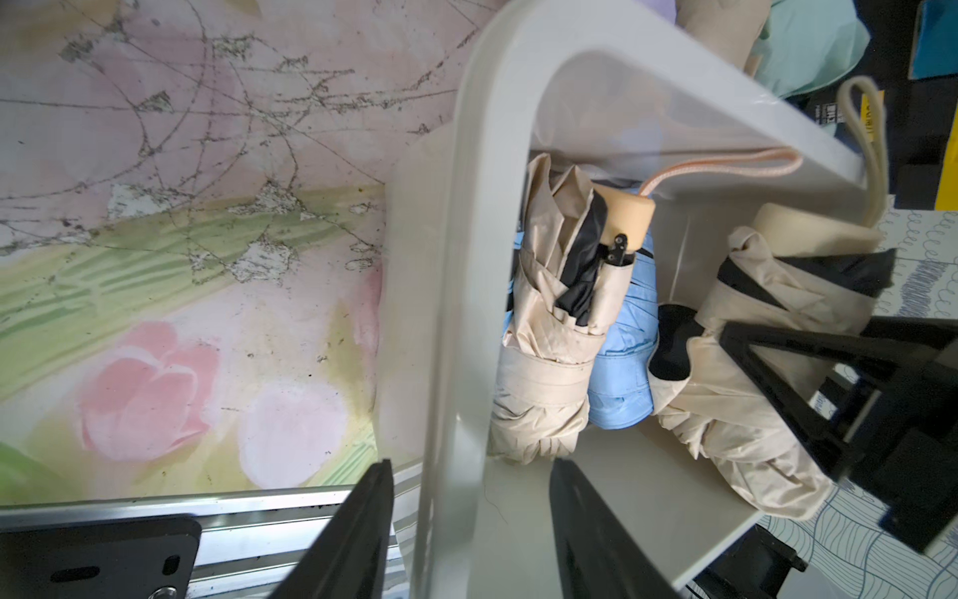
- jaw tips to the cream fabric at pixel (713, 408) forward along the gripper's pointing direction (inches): 4
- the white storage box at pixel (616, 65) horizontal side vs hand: right
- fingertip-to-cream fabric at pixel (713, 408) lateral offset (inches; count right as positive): +6
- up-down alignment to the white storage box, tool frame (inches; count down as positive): -4
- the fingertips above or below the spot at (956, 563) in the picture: above
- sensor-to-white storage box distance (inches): 3
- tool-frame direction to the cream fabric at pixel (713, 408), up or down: down
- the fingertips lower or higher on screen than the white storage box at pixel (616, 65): lower
